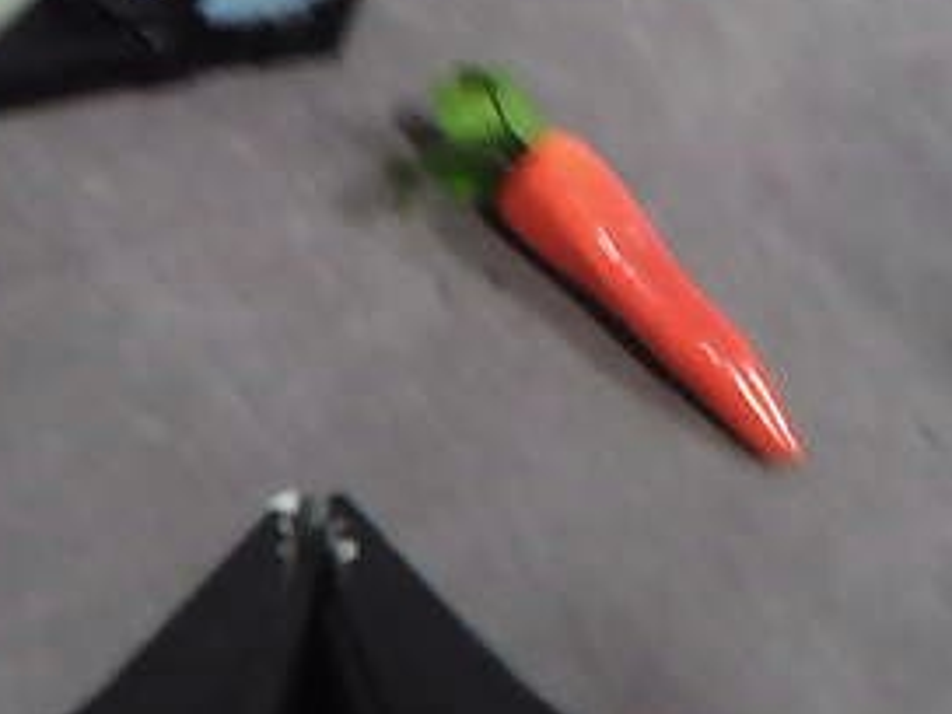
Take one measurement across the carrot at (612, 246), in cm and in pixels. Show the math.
True size ≈ 16.2 cm
Edges: (438, 91), (775, 391)
Apparent size = √((775 − 438)² + (391 − 91)²) = 451 px
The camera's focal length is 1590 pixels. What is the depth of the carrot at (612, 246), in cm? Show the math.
Depth = focal length × true size ÷ apparent size = 1590 × 16.2 ÷ 451 = 57.1 cm
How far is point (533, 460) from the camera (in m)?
0.505
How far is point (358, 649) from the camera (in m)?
0.102
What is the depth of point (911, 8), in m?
0.811
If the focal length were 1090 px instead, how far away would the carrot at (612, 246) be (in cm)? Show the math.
Depth = focal length × true size ÷ apparent size = 1090 × 16.2 ÷ 451 = 39.2 cm
